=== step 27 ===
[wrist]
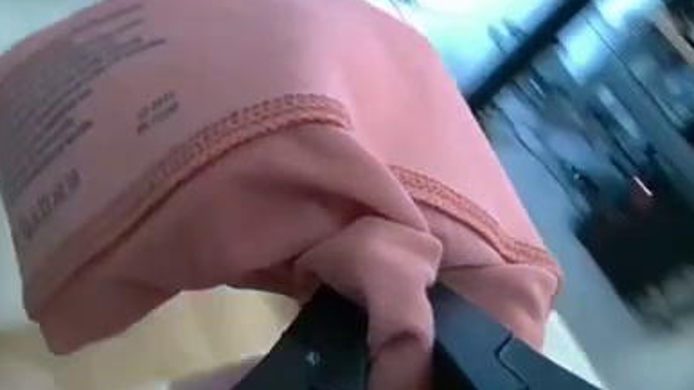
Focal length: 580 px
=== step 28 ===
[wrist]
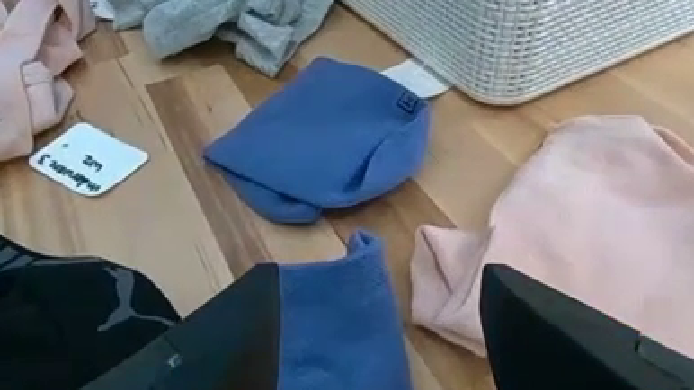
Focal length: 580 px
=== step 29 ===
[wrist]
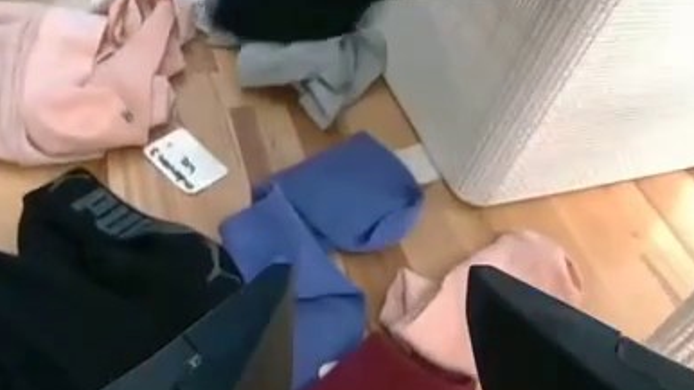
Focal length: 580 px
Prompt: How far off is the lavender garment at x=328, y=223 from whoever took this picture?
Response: 376 millimetres.

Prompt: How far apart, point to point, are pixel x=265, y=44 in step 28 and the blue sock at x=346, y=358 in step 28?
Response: It's about 193 millimetres.

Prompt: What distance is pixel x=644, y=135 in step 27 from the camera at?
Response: 2947 millimetres or so.

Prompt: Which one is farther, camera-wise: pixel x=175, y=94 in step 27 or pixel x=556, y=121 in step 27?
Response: Pixel x=556, y=121 in step 27 is farther.

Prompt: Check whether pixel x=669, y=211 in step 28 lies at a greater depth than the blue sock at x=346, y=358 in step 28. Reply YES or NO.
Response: YES.

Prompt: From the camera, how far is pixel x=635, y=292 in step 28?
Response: Roughly 193 millimetres from the viewpoint.

